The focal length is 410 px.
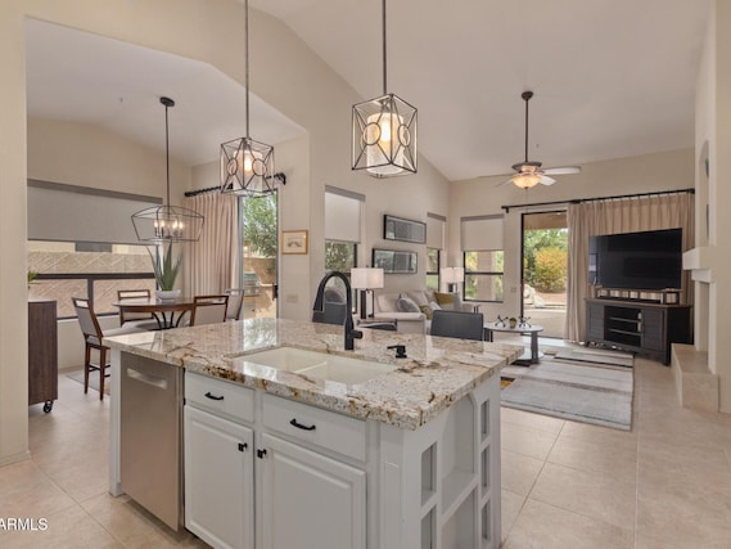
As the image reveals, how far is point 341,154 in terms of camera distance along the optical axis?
551 centimetres

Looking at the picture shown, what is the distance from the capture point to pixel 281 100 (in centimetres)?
466

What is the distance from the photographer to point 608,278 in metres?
6.20

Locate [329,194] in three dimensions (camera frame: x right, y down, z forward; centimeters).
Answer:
(-48, -107, 547)

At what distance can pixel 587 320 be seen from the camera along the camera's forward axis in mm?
6397

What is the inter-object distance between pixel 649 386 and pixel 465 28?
4.30 m

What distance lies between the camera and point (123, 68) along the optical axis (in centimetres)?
379

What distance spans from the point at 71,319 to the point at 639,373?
702 centimetres

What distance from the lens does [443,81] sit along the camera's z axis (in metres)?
5.17

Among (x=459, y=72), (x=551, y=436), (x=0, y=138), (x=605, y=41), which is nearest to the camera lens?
(x=0, y=138)

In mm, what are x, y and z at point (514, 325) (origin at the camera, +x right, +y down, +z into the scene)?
(2063, 711, 5611)

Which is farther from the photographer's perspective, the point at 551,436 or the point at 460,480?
the point at 551,436

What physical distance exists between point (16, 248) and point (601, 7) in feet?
17.2

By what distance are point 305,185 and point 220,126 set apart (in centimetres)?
127

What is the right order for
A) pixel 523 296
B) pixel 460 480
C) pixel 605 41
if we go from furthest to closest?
pixel 523 296 → pixel 605 41 → pixel 460 480

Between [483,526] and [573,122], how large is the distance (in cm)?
561

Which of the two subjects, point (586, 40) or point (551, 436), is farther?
point (586, 40)

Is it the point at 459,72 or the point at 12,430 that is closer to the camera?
the point at 12,430

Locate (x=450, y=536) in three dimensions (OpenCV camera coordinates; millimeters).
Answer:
(327, 1010, 1565)

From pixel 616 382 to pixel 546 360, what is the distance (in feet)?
3.61

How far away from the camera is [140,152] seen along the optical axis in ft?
18.6

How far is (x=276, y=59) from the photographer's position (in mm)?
4614

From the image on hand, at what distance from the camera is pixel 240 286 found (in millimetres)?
5767
